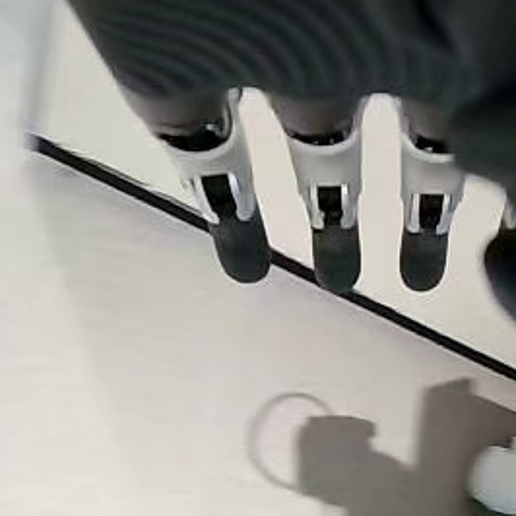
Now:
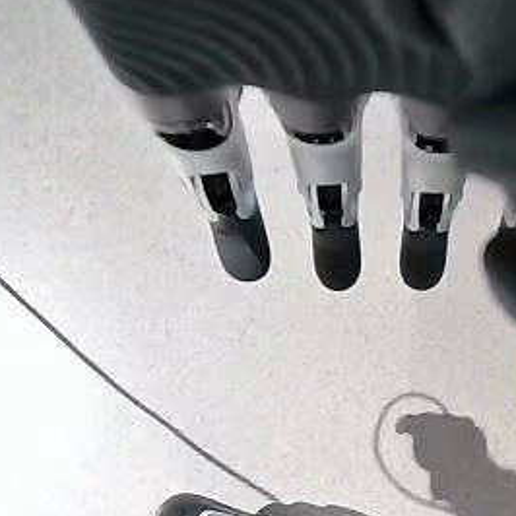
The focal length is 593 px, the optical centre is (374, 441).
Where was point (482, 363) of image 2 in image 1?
[219, 420]
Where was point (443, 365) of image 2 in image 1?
[176, 437]
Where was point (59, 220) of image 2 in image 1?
out of view
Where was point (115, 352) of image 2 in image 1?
out of view
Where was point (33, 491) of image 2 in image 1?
out of view
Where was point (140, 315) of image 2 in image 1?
out of view
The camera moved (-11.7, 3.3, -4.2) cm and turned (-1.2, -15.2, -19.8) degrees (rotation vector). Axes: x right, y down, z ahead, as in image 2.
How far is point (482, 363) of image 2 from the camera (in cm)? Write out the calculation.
In image 1: (219, 420)
Lens distortion: small
Without the rotation = (219, 420) rotated by (1.2, 15.2, 19.8) degrees = (394, 385)
Parallax in x = 394 - 482 = -88 px
Pixels from centre = 394 - 374 = 20 px
Depth = (focal length · move right - pixels from centre · move ahead) / parallax = (593 · (-11.7) - 20 · (-4.2)) / (-88) = (-6938.1 - (-84)) / (-88) = -6854.1 / (-88) = 77.9 cm
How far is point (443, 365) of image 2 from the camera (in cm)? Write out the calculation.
In image 1: (176, 437)
Lens distortion: small
Without the rotation = (176, 437) rotated by (1.2, 15.2, 19.8) degrees = (351, 388)
Parallax in x = 351 - 443 = -92 px
Pixels from centre = 351 - 374 = -23 px
Depth = (focal length · move right - pixels from centre · move ahead) / parallax = (593 · (-11.7) - (-23) · (-4.2)) / (-92) = (-6938.1 - 96.6) / (-92) = -7034.7 / (-92) = 76.5 cm
